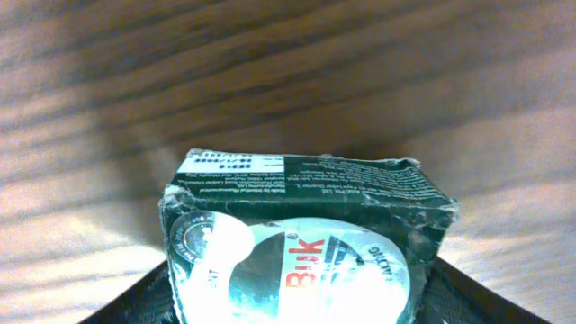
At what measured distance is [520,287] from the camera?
11.0 cm

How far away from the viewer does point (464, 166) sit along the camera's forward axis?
84mm

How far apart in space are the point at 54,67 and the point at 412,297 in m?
0.10

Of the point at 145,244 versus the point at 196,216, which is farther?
the point at 145,244

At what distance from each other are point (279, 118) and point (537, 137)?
7.2 cm

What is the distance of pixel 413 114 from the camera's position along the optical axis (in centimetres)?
7.6

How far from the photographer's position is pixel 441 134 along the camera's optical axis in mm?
79

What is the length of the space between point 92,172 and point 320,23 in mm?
72

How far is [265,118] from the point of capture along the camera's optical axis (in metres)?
0.07

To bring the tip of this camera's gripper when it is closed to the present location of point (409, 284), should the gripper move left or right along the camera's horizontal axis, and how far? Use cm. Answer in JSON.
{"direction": "right", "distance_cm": 2.8}

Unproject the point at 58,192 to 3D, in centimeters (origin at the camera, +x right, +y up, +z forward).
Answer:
(-6.5, -0.9, 8.3)

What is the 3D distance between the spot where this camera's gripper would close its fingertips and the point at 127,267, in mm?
53

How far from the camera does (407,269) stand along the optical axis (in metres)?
0.06

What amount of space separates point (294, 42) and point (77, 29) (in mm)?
48

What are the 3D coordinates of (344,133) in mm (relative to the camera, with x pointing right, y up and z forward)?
(16, 7, 78)

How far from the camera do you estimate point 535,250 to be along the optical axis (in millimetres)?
101

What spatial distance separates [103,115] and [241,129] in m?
0.04

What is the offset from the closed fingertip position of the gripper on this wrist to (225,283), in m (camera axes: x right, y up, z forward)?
(-0.013, 0.008, -0.032)

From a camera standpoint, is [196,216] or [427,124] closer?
[196,216]

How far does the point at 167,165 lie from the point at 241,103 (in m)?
0.03

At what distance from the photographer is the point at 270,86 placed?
71 mm

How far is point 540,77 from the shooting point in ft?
0.24

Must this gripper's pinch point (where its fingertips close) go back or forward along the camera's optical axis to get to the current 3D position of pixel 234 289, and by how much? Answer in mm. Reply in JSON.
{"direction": "back", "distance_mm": 31}

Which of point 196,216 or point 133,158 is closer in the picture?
point 196,216

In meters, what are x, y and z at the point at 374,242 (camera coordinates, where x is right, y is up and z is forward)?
(0.018, -0.017, 0.060)
